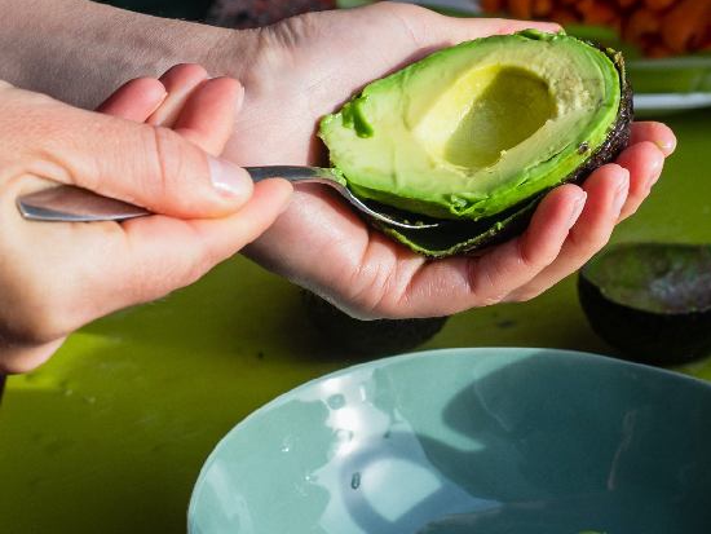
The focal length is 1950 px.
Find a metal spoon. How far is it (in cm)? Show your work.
Position in the image: (118, 208)
Edges: (17, 204), (436, 220)
Size in the image = √((436 − 17)² + (220 − 204)²) = 419 px
Actual size ≈ 13.0 cm
Depth = focal length × actual size ÷ size in the image = 1950 × 13.0 ÷ 419 = 60.5 cm
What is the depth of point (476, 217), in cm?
71.0
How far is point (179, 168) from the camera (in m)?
0.610
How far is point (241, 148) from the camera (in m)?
0.740
